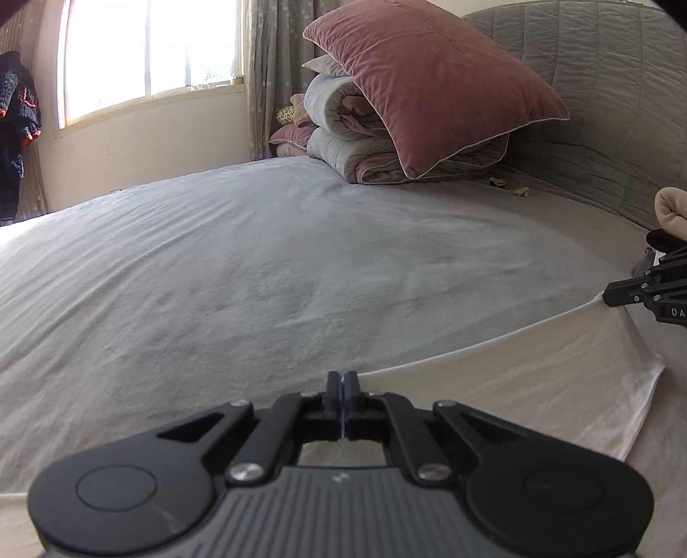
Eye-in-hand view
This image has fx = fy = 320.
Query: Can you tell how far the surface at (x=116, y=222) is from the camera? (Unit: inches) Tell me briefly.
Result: From where the picture was taken, the surface at (x=116, y=222) is about 21.8 in away.
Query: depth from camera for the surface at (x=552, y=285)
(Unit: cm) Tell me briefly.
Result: The depth of the surface at (x=552, y=285) is 29.4 cm.
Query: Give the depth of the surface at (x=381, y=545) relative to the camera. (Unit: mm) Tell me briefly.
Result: The range from the camera to the surface at (x=381, y=545) is 42 mm.
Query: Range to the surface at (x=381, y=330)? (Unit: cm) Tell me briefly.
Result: From where the picture was taken, the surface at (x=381, y=330) is about 24.4 cm away.
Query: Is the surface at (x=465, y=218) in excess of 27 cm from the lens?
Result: yes
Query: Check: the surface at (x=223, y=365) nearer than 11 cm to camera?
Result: no
